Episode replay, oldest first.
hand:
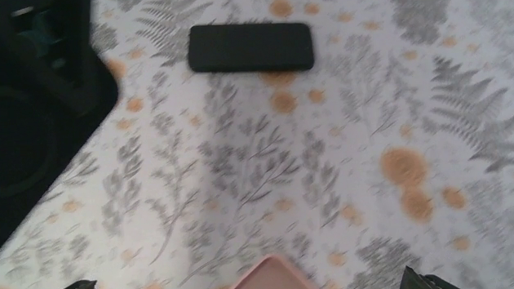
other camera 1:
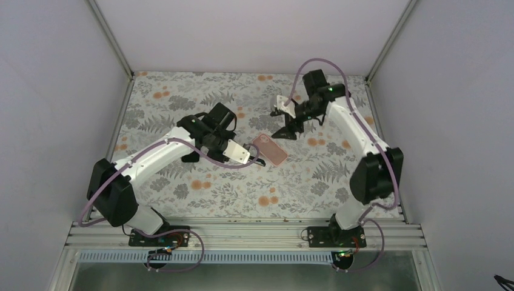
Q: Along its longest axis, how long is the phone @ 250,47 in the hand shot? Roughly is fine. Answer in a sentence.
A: That's around 146mm.
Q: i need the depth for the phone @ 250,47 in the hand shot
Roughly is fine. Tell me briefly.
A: Depth: 409mm.
